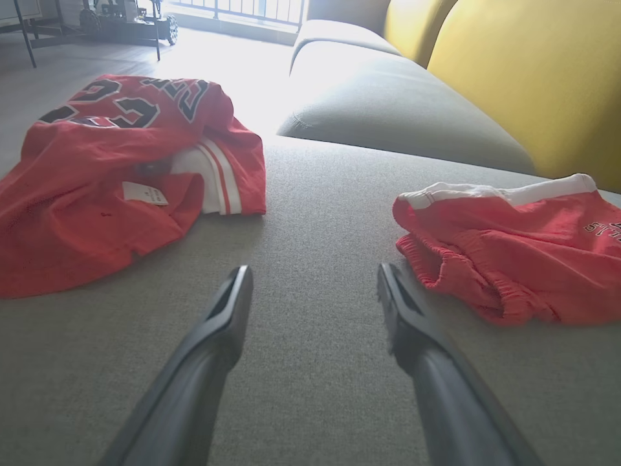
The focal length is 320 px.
Depth reading at point (402, 217) in meters? Format: JSON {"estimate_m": 0.256}
Depth reading at point (407, 21) in meters? Format: JSON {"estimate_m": 1.645}
Depth reading at point (599, 152) in meters? Format: JSON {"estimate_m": 0.580}
Depth reading at point (360, 353) in meters? Format: JSON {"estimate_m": 0.193}
Depth reading at point (385, 100) in meters? Format: JSON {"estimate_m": 0.690}
Depth reading at point (85, 167) in meters? Format: JSON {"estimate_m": 0.211}
Point (416, 33): less than 0.66m from camera? Format: JSON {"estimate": false}
